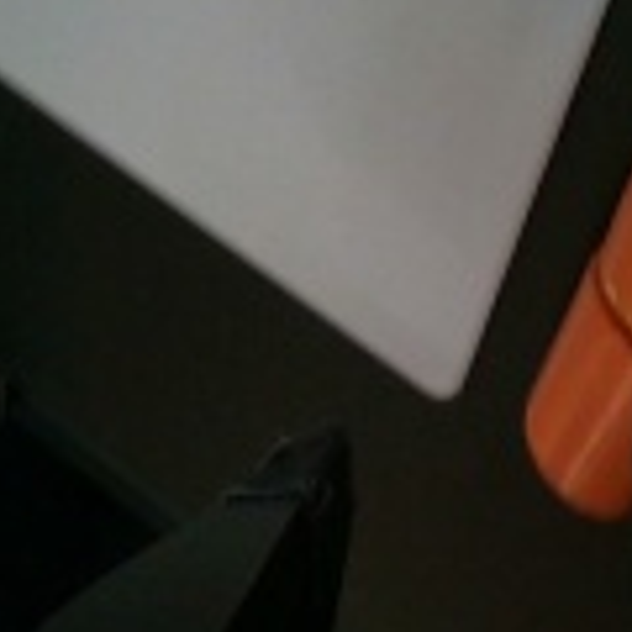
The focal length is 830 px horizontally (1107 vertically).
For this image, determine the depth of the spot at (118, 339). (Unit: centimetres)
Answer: 28.8 cm
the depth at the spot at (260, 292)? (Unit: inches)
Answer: 9.8 in
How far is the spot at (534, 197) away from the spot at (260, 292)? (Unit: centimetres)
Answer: 8.9 cm
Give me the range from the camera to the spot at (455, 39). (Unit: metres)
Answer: 0.191 m
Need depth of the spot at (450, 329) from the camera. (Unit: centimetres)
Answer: 21.8 cm
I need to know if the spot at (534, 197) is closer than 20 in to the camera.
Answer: yep
